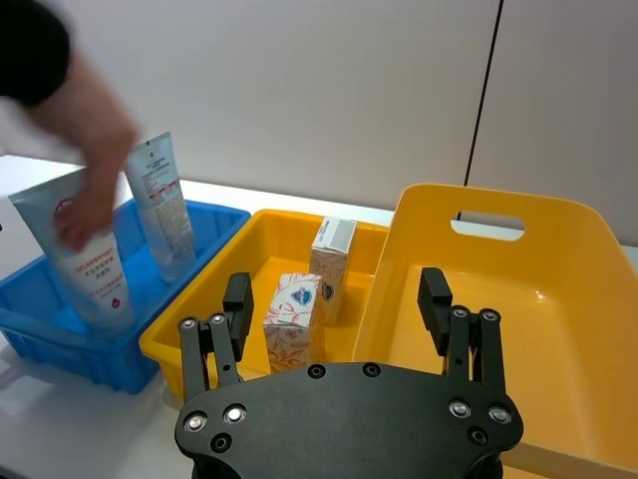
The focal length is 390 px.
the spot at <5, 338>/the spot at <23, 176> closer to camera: the spot at <5, 338>
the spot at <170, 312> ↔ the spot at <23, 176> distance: 23.0 inches
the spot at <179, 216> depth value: 17.0 inches
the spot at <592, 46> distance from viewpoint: 15.1 inches
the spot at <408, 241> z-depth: 16.3 inches
